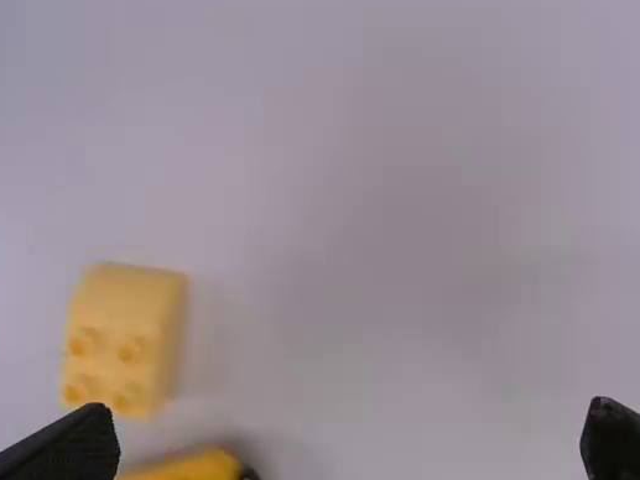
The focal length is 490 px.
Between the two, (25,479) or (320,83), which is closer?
(25,479)

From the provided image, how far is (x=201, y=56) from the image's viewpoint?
0.546ft

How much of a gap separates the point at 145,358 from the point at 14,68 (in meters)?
0.11

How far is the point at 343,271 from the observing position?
6.69 inches

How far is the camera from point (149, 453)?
182 millimetres

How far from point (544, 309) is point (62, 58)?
187 millimetres

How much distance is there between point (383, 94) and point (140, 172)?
88 mm

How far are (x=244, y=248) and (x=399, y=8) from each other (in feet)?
0.32

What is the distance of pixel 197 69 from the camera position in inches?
6.57

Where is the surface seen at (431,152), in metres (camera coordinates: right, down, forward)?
(0.038, -0.030, 0.164)

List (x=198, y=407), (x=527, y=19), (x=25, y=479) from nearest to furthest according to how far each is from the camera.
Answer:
(x=25, y=479) → (x=527, y=19) → (x=198, y=407)

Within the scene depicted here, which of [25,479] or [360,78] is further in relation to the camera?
[360,78]

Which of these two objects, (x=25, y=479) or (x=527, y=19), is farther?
(x=527, y=19)

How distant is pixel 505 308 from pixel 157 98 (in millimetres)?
141

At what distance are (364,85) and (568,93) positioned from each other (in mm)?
69

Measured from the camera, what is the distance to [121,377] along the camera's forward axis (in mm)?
159

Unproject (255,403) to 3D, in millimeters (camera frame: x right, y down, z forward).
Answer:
(-23, 60, 177)

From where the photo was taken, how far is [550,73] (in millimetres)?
159

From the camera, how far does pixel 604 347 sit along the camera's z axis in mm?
166

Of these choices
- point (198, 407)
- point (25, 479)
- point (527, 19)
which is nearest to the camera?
point (25, 479)

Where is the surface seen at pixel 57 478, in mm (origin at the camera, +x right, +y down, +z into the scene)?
(-42, 38, 78)

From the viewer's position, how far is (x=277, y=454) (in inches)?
7.02

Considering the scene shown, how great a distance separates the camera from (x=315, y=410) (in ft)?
0.58
